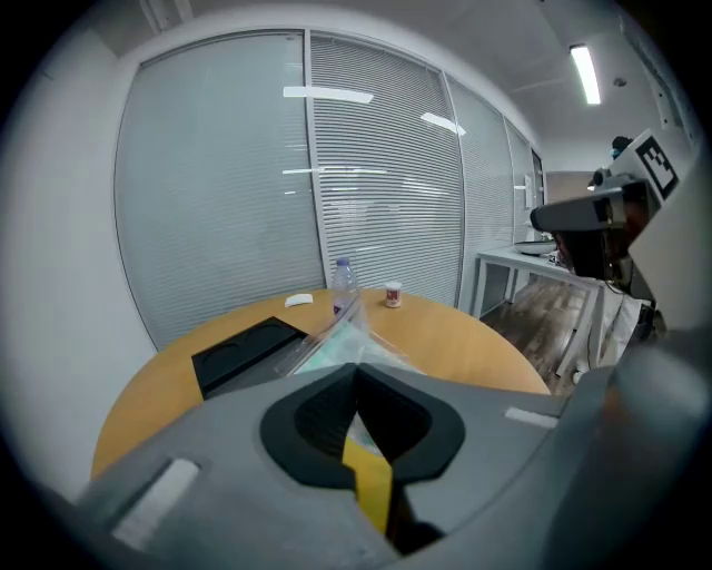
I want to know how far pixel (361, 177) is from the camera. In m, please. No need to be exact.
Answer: 0.8m
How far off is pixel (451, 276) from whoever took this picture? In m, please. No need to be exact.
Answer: 1.3m
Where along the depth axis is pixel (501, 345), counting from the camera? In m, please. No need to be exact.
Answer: 0.3m
